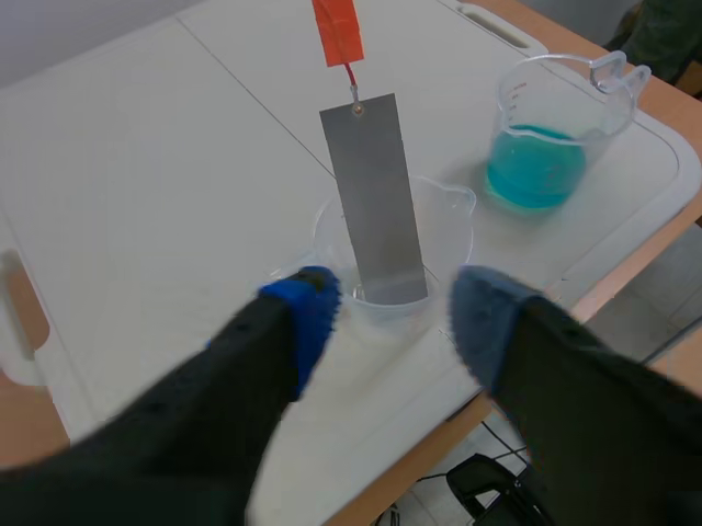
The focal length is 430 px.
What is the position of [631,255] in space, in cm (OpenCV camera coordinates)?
(22.5, -1.2, 34.8)

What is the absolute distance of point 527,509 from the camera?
16.98 inches

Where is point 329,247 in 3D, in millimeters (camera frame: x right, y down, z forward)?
(-20, -19, 343)

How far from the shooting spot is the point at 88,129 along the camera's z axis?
1.400ft

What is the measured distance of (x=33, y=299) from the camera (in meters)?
0.344

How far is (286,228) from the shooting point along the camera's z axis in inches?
14.27

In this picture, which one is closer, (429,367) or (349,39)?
(349,39)

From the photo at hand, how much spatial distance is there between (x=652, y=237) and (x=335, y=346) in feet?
0.926

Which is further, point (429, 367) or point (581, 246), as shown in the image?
point (581, 246)

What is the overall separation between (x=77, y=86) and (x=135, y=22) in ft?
0.382

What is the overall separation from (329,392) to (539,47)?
0.428m

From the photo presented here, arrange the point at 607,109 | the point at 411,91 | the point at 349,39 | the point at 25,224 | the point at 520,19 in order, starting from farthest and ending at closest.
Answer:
the point at 520,19 → the point at 411,91 → the point at 25,224 → the point at 607,109 → the point at 349,39

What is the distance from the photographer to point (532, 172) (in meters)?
0.330

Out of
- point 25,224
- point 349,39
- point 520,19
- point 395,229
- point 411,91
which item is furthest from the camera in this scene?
point 520,19

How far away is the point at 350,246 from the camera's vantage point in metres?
0.341

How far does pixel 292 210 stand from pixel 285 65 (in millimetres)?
194

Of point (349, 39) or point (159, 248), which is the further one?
point (159, 248)

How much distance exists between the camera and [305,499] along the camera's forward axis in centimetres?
26.3

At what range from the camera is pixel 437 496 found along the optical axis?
1074 millimetres

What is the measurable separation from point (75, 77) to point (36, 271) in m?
0.243

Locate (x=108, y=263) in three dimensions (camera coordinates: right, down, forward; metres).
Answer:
(-0.203, -0.006, 0.353)

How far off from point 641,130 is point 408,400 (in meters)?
0.335

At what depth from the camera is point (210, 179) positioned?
0.392 meters
